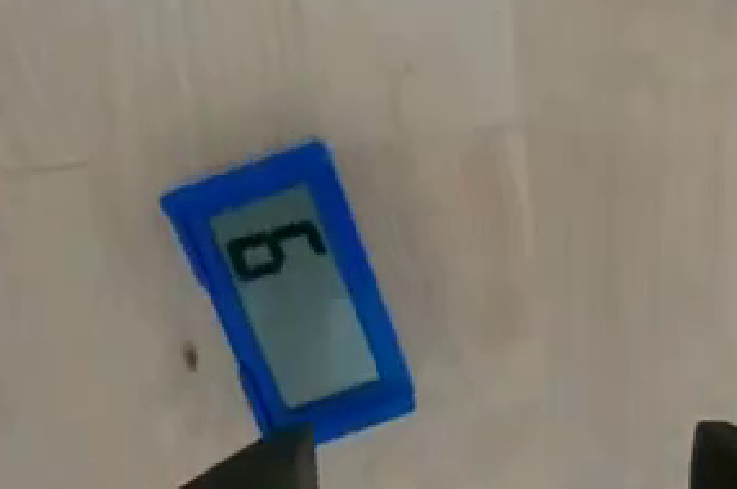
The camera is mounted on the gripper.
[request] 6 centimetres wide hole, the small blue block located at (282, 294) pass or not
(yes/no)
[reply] Yes.
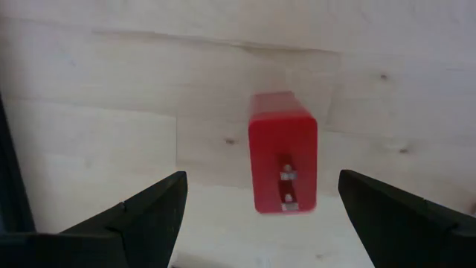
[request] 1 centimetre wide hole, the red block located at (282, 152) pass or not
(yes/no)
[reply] No.
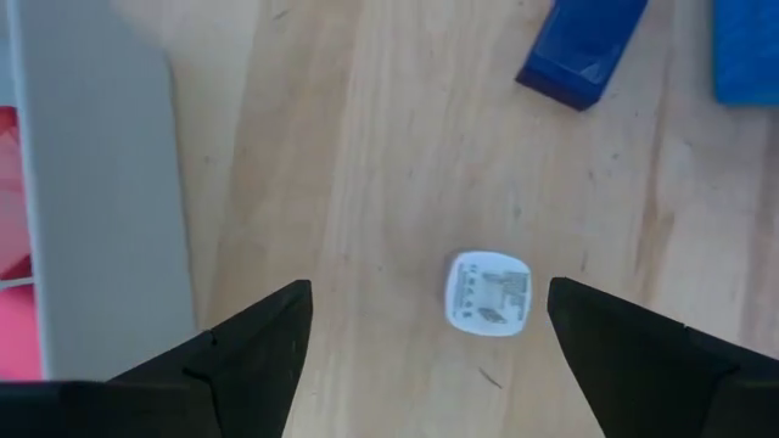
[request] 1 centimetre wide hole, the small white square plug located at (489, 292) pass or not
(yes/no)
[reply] No.
